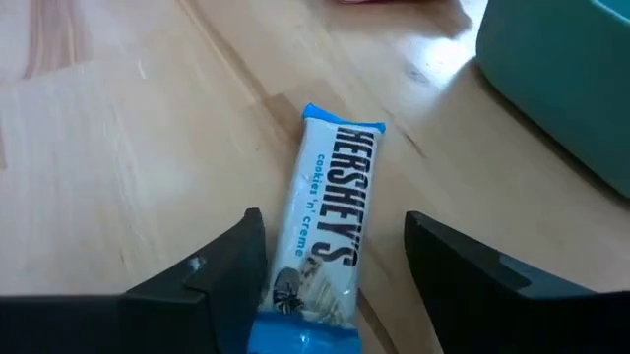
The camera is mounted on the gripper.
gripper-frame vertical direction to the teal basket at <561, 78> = Up
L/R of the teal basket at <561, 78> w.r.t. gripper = Right
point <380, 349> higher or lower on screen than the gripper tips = Lower
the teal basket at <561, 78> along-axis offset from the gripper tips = 22 mm
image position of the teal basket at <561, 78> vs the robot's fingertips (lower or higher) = Higher
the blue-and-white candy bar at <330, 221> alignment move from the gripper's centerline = 5 mm left and 6 mm up
